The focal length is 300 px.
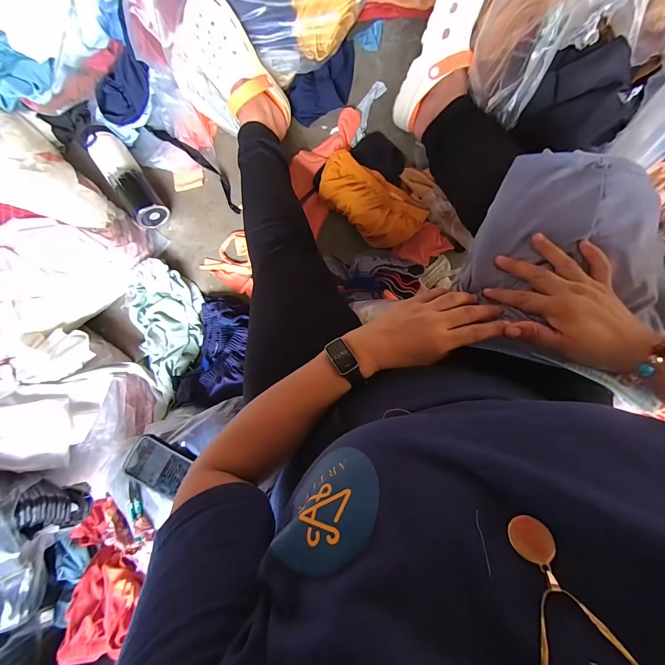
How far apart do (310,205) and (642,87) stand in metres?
0.584

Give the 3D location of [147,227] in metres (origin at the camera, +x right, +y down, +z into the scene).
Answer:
(-0.455, -0.259, 0.746)

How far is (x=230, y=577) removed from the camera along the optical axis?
0.183m

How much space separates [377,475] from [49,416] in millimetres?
710

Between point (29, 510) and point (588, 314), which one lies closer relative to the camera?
point (588, 314)

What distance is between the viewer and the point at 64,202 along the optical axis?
0.659 meters

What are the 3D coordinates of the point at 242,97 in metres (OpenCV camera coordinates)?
(-0.178, -0.464, 0.600)

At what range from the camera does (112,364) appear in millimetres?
686

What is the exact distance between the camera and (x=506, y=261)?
36.5cm

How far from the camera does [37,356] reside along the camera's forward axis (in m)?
0.612

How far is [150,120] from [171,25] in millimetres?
230

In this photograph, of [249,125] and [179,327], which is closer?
[249,125]

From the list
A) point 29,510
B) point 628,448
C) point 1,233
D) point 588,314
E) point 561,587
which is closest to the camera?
point 561,587

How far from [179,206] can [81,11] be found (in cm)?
39.1

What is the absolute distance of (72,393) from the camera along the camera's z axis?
617mm

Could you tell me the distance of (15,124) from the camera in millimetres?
702

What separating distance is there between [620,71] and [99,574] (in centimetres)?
126.6

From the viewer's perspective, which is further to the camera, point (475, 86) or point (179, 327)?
point (179, 327)

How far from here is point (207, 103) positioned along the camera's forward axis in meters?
0.671

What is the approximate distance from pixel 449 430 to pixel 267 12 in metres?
0.813

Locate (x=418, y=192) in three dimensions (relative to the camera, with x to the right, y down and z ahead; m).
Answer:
(0.189, -0.310, 0.671)

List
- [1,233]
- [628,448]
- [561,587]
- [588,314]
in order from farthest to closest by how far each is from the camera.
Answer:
[1,233], [588,314], [628,448], [561,587]

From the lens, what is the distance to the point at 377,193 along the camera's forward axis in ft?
2.125
